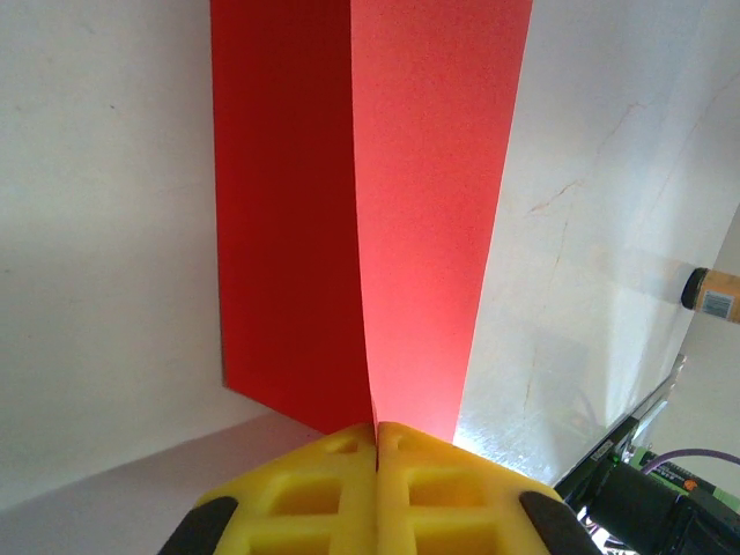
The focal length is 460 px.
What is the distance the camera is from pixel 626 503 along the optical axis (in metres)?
0.378

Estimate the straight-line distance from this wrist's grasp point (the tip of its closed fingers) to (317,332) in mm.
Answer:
27

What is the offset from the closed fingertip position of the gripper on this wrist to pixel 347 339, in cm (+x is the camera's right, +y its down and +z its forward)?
(-0.7, -2.1, 0.9)

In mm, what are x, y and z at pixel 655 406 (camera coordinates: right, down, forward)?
(357, 163, 565)

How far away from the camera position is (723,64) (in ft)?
0.930

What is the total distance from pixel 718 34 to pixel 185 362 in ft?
1.071

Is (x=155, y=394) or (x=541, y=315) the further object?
(x=541, y=315)

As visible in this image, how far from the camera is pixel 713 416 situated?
612 mm

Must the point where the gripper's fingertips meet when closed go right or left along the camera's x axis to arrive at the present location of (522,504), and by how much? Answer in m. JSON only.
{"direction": "right", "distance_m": 0.019}

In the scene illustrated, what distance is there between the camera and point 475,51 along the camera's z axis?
0.122 m

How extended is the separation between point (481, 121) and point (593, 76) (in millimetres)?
72

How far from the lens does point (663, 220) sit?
30.8 centimetres

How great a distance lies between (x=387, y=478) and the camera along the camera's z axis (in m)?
0.068

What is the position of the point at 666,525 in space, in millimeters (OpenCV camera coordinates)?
(234, 197, 356)

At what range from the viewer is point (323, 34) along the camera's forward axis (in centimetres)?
8.2

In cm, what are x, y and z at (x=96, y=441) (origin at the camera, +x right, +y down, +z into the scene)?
(-5.2, 3.1, 8.6)

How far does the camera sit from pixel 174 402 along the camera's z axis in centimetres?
9.5

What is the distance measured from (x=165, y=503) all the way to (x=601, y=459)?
15.97 inches

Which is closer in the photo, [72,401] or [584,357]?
[72,401]

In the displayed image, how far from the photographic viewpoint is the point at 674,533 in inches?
13.81

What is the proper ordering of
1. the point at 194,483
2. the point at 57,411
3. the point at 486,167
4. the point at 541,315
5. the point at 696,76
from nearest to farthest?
the point at 57,411
the point at 194,483
the point at 486,167
the point at 541,315
the point at 696,76

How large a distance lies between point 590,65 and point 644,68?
0.187 feet

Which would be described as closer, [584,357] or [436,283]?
[436,283]

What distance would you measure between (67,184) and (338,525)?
0.064 meters

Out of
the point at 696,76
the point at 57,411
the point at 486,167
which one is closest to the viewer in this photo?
the point at 57,411

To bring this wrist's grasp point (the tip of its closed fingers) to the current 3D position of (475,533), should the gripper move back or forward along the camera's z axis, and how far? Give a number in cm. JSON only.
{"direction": "back", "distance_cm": 3.6}
